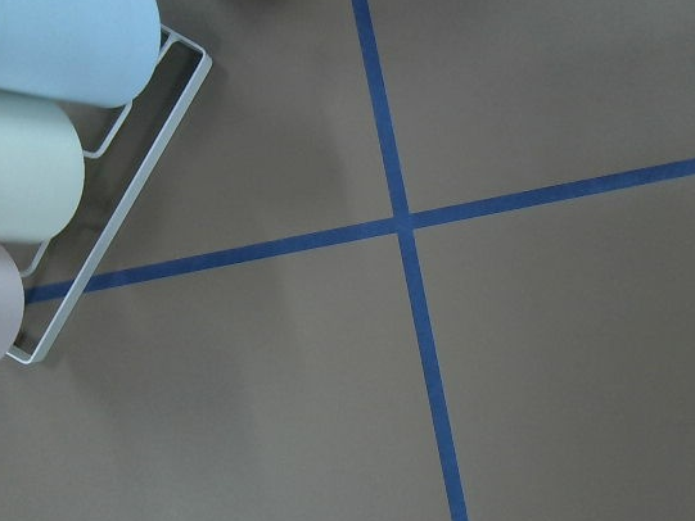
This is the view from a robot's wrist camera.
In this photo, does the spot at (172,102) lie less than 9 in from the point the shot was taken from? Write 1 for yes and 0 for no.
0
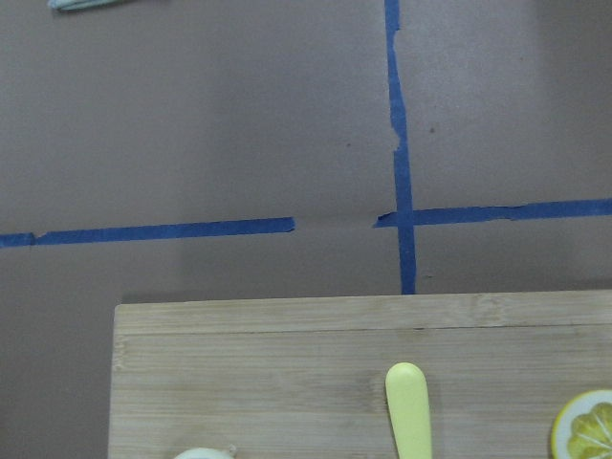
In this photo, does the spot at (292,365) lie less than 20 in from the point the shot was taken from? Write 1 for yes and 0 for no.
1
